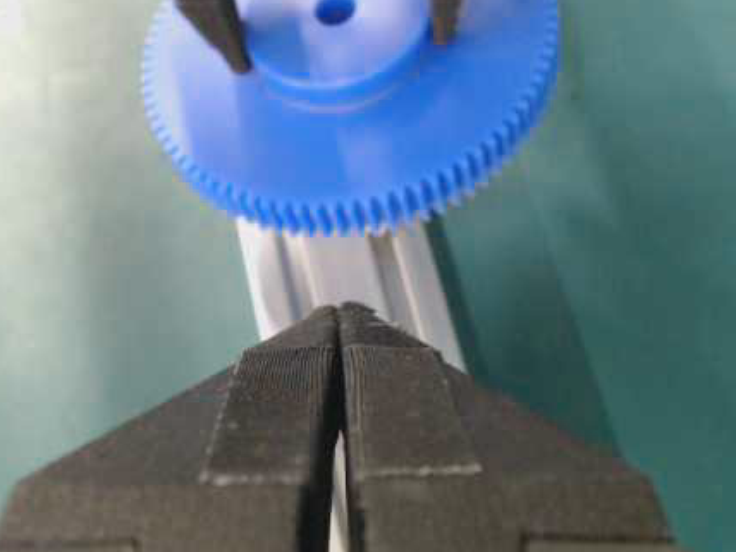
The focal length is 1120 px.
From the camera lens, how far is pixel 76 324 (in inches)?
14.93

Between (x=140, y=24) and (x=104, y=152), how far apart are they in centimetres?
6.1

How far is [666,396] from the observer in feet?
1.17

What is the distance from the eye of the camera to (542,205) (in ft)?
1.29

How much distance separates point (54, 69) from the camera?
43.3cm

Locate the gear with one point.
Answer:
(332, 157)

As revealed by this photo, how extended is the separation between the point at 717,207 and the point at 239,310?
169mm

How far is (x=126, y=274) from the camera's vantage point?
38.8 centimetres

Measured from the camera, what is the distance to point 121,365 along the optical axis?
37.1 centimetres

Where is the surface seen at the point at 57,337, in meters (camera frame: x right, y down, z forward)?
(-0.105, 0.021, 0.377)

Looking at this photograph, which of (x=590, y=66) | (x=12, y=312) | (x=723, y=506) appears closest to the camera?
(x=723, y=506)

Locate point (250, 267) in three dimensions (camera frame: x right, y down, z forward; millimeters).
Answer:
(-39, -3, 369)

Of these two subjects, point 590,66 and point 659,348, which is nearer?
point 659,348

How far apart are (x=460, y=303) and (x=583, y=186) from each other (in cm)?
6.4

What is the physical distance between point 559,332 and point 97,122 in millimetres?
188

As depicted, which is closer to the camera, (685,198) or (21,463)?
(21,463)

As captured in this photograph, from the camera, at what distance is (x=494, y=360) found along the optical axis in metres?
0.36

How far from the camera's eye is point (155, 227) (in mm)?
396
